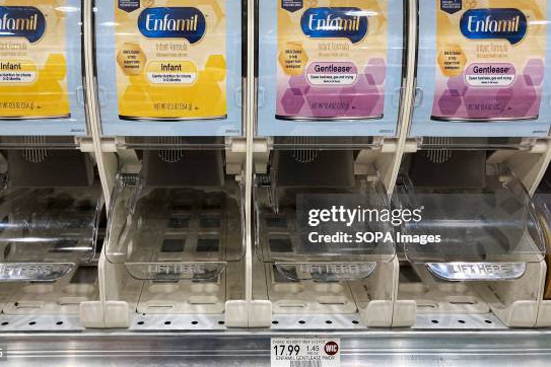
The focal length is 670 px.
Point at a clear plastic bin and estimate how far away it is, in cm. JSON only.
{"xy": [472, 253], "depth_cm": 63.0}
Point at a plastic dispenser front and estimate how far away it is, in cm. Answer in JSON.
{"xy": [326, 137], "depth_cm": 62.5}
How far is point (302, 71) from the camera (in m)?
0.593
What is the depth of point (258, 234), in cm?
63.3
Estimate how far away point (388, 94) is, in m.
0.602
